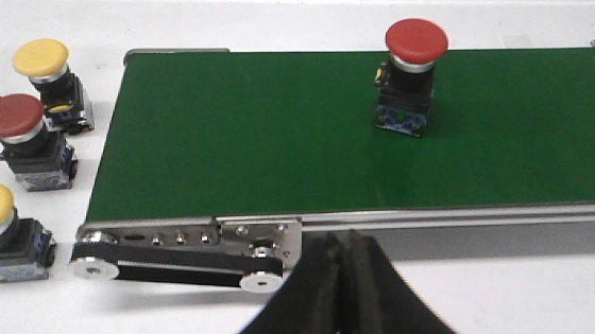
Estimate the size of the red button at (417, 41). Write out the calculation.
Real size ≈ 3.7 cm
Endpoints: (386, 41), (447, 41)
Size in pixels = 447 − 386 = 61 px
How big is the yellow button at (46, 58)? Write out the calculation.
Real size ≈ 3.7 cm
Endpoints: (14, 58), (66, 58)
Size in pixels = 66 − 14 = 52 px
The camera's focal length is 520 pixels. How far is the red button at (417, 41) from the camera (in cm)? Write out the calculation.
Depth = focal length × real size ÷ size in pixels = 520 × 3.7 ÷ 61 = 31.5 cm
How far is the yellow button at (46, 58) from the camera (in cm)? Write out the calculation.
Depth = focal length × real size ÷ size in pixels = 520 × 3.7 ÷ 52 = 37.0 cm
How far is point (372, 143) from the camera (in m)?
0.355
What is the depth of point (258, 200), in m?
0.323
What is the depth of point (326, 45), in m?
0.522
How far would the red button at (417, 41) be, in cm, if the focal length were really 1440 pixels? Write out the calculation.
Depth = focal length × real size ÷ size in pixels = 1440 × 3.7 ÷ 61 = 87.3 cm
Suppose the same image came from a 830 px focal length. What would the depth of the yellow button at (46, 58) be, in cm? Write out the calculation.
Depth = focal length × real size ÷ size in pixels = 830 × 3.7 ÷ 52 = 59.1 cm
